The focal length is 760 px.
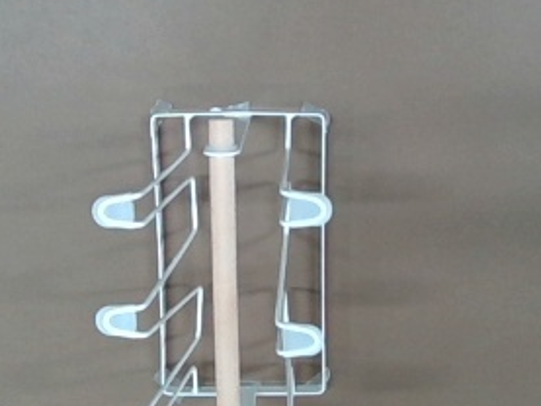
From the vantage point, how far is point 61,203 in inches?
23.58

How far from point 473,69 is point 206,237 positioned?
0.801 ft

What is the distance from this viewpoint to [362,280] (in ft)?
1.990

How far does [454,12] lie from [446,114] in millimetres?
76

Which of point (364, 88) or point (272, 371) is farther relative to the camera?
point (272, 371)

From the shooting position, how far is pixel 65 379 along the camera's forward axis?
2.068 ft

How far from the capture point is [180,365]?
2.036ft

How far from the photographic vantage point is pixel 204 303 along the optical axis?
2.015 feet

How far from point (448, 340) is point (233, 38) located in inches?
11.64

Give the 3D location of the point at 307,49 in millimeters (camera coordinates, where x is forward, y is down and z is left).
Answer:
(569, -116, -28)

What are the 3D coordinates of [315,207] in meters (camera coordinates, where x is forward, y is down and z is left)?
(0.434, 0.002, -0.026)

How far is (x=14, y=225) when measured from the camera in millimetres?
604

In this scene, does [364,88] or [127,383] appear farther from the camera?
[127,383]

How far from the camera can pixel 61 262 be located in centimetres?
60.9

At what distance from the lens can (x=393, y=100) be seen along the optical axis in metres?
0.575

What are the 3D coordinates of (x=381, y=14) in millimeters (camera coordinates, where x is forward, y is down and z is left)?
(562, -142, -84)

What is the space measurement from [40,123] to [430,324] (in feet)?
1.140

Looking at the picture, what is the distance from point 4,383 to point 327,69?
0.368 meters

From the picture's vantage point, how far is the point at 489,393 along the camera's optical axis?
624 millimetres

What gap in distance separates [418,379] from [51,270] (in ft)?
1.018
